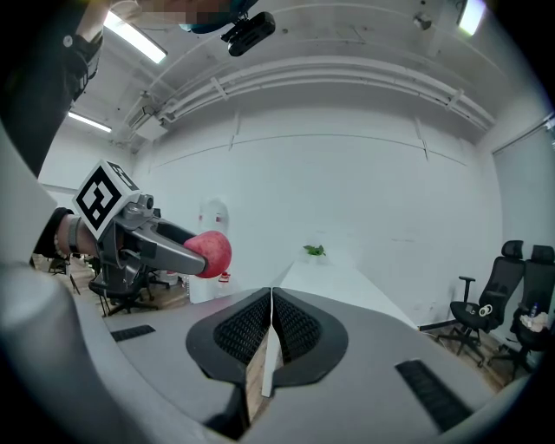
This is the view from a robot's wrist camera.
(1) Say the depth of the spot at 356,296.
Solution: 23.2 inches
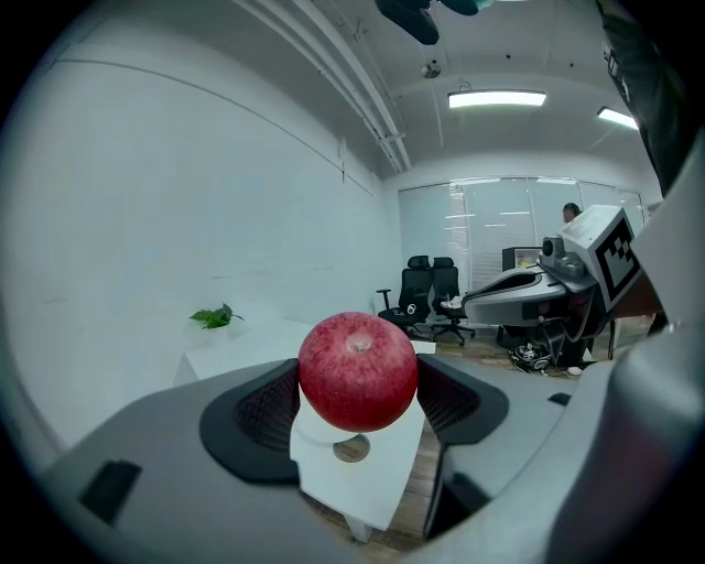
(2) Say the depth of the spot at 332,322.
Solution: 3.5 inches
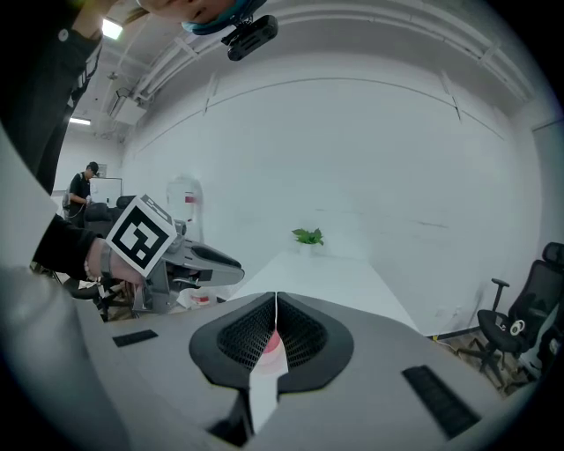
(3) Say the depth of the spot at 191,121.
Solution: 44.3 inches
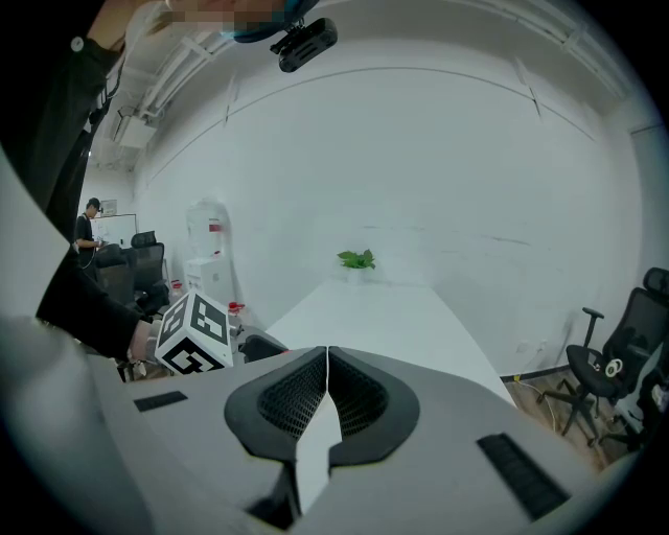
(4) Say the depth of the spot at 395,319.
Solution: 19.7 inches
